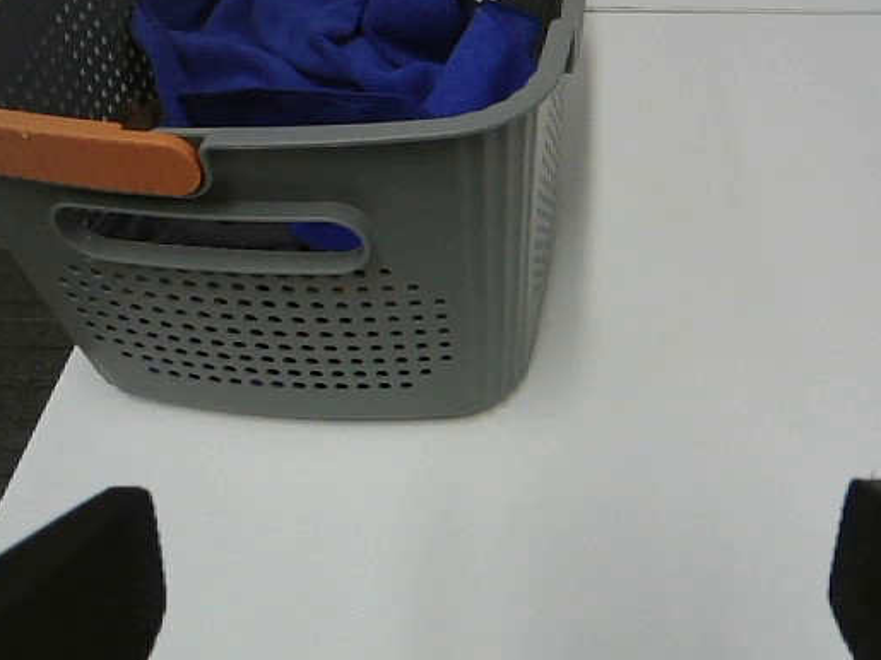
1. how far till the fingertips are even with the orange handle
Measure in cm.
18.6 cm.
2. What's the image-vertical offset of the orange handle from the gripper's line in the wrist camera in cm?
Up 2.5 cm.
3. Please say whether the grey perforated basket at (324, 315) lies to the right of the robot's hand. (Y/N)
N.
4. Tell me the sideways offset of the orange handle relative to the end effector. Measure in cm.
Left 13.8 cm.
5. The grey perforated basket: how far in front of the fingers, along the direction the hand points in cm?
23.3 cm.
